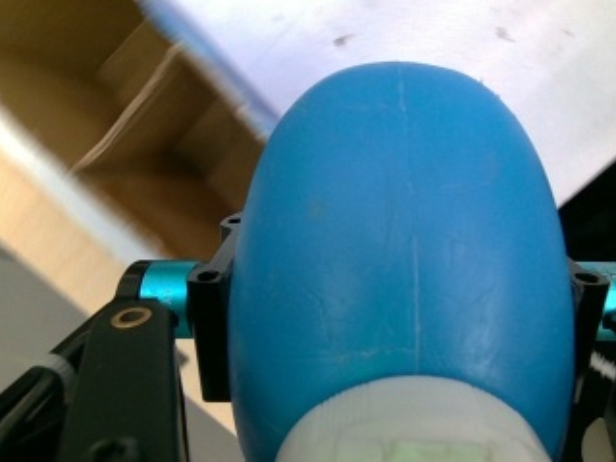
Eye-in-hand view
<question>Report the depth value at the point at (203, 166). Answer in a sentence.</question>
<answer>The range from the camera to the point at (203, 166) is 0.402 meters.</answer>
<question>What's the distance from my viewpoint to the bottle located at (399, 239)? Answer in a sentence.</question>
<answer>Seen from the camera, the bottle located at (399, 239) lies at a depth of 0.067 meters.</answer>
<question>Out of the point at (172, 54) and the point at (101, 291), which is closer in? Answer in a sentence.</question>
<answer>Between the point at (101, 291) and the point at (172, 54), the nearer to the camera turns out to be the point at (172, 54).</answer>
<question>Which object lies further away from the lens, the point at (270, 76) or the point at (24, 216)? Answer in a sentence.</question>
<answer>Between the point at (270, 76) and the point at (24, 216), the greater distance from the camera belongs to the point at (24, 216).</answer>
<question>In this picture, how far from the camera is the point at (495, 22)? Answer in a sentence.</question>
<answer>In camera coordinates, the point at (495, 22) has a depth of 0.356 meters.</answer>
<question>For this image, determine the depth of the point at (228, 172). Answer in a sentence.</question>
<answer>The camera depth at the point at (228, 172) is 0.401 meters.</answer>
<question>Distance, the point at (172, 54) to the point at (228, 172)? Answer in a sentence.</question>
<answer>The distance separating the point at (172, 54) and the point at (228, 172) is roughly 0.183 meters.</answer>
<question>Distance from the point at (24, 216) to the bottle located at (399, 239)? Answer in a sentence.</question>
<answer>The distance separating the bottle located at (399, 239) and the point at (24, 216) is roughly 0.488 meters.</answer>
